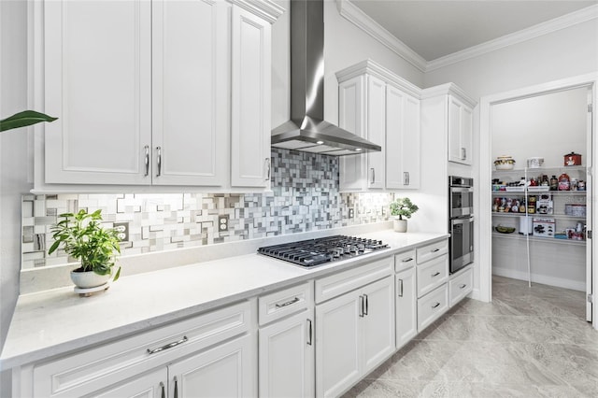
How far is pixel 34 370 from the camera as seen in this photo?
34.1 inches

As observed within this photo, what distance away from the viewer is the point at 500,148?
15.6 ft

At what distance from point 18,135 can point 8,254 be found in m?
0.51

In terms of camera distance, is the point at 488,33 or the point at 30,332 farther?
the point at 488,33

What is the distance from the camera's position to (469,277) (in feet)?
11.7

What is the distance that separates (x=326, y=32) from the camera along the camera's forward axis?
2.71m

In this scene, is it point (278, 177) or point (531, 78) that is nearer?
point (278, 177)

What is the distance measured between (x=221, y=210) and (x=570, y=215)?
4.69m

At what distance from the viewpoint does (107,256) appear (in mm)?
1262

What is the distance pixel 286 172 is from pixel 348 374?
1.47m

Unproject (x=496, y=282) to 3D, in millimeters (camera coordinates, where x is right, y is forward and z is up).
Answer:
(2943, 4410, -1245)

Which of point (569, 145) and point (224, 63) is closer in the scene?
point (224, 63)

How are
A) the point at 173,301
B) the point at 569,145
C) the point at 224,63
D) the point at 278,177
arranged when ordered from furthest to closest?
the point at 569,145 > the point at 278,177 > the point at 224,63 > the point at 173,301

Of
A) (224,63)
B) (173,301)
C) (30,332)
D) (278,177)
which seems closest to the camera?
(30,332)

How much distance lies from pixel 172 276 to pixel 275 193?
99 cm

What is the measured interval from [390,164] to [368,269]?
48.1 inches

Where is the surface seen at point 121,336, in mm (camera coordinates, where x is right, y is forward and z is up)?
(-611, 1017, -473)

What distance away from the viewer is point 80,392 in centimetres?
94

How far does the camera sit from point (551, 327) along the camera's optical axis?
9.55ft

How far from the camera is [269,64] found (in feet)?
5.90

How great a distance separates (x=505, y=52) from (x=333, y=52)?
2.22 meters

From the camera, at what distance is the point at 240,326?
1.32m

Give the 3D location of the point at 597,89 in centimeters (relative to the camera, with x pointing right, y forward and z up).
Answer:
(288, 286, 106)
